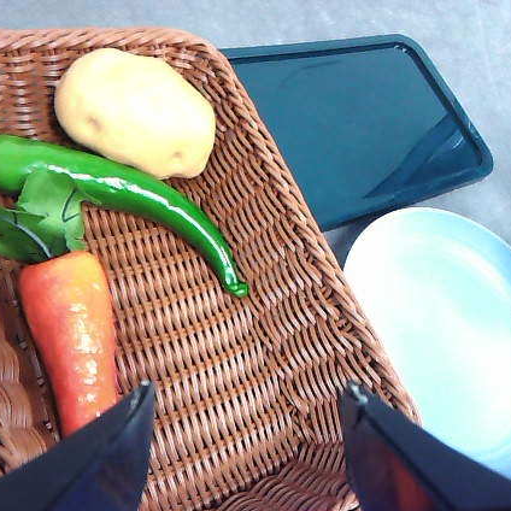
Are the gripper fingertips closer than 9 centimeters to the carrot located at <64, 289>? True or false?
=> False
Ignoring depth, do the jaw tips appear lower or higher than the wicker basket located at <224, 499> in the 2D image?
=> Higher
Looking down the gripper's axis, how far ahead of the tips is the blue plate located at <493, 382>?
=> 23.3 centimeters
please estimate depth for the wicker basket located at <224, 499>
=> 9.2 centimeters
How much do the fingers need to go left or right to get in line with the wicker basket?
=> Left by 0.4 centimeters
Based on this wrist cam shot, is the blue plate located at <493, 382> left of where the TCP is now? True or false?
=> False
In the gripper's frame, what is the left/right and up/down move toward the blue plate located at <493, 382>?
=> Right by 17.6 centimeters, then down by 12.9 centimeters
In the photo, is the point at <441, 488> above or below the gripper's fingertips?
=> Below
